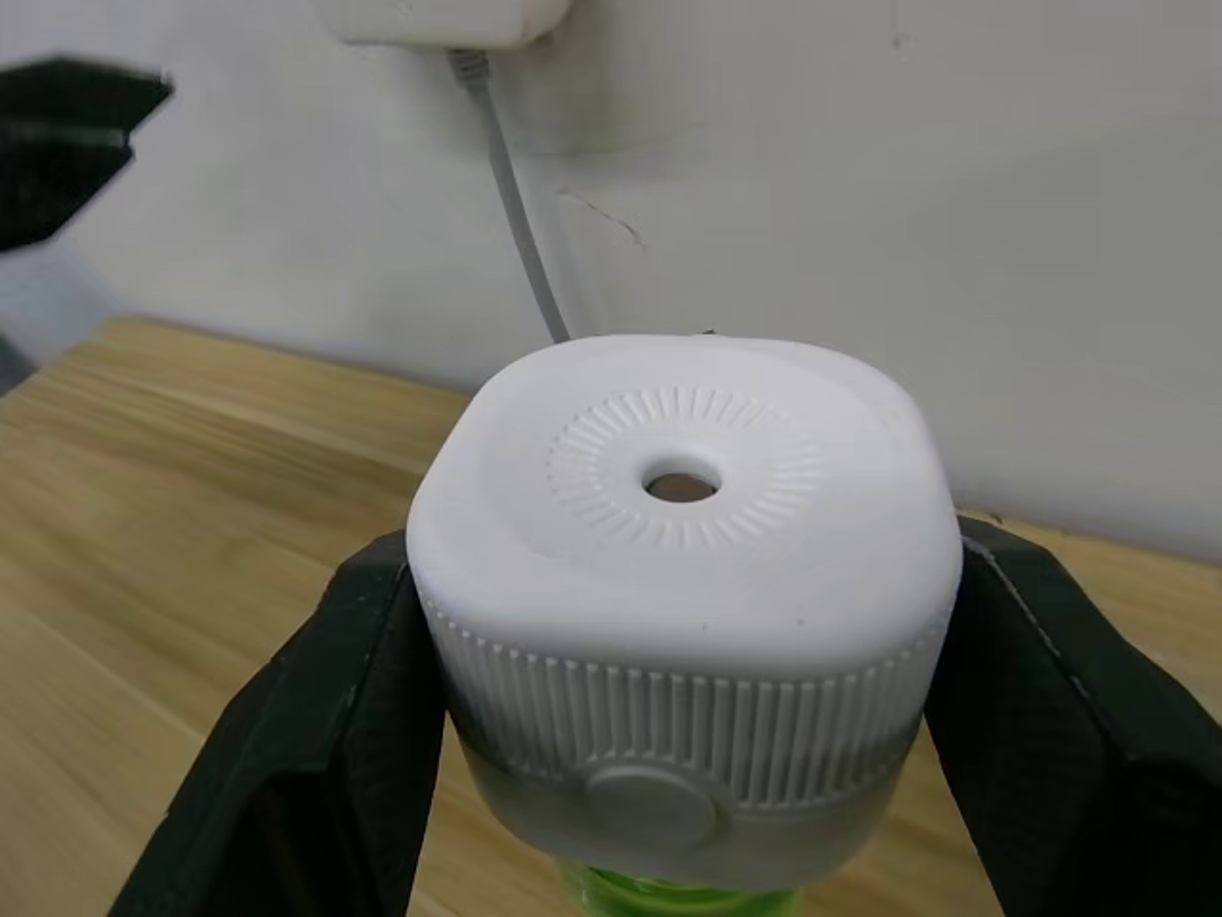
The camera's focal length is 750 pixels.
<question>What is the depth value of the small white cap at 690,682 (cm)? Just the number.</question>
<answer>6.3</answer>
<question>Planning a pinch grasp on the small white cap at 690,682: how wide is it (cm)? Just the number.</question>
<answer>4.8</answer>
